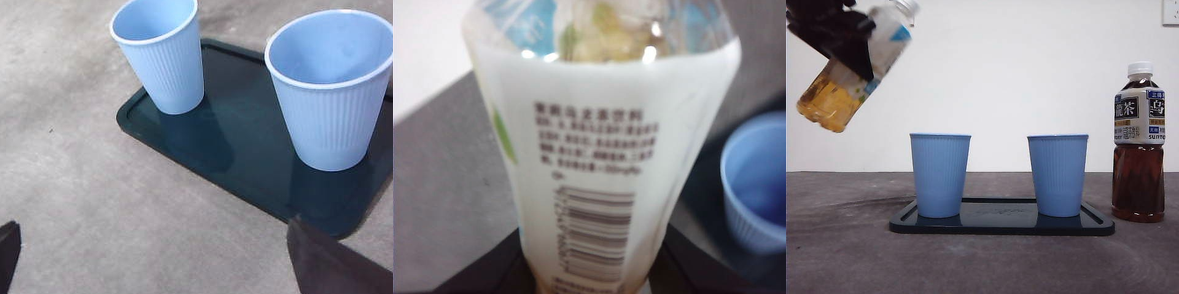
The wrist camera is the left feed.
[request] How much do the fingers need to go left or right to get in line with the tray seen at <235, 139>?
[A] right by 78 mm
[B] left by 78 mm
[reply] [A] right by 78 mm
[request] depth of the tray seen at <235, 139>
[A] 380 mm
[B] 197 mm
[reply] [A] 380 mm
